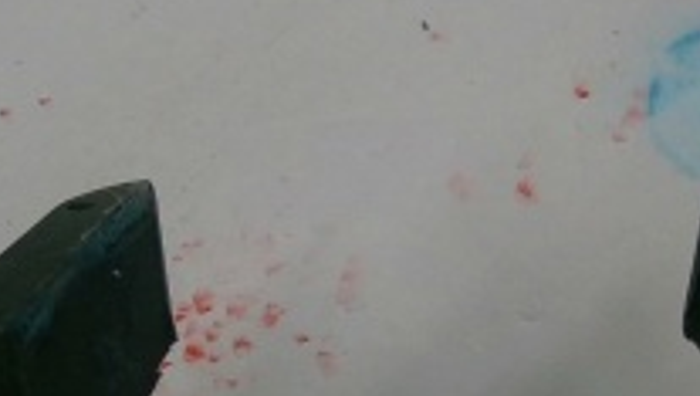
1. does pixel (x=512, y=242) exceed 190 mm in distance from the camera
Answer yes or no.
No
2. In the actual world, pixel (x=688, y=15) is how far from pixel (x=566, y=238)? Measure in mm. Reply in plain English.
Around 68 mm.
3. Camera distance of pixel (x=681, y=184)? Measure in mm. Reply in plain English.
I'd say 146 mm.
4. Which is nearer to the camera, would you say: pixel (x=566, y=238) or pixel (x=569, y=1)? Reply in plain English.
I'd say pixel (x=566, y=238).
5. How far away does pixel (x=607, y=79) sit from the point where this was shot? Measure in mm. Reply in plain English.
Close to 166 mm.
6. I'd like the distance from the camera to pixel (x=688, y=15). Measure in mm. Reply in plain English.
The depth is 172 mm.
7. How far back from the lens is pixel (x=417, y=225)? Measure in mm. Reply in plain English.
Depth: 155 mm.
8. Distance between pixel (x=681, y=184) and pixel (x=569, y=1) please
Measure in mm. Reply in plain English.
roughly 60 mm
